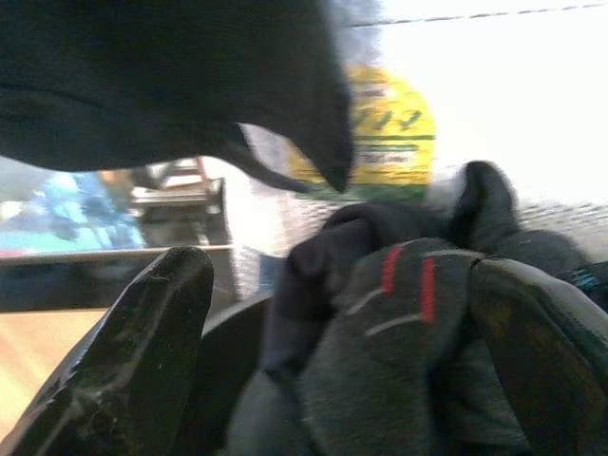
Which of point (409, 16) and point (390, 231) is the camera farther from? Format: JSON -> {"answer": "point (390, 231)"}
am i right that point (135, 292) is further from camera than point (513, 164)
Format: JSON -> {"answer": false}
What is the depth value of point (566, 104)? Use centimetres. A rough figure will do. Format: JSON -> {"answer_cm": 17}
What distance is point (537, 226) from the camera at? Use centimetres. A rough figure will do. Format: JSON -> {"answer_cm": 22}
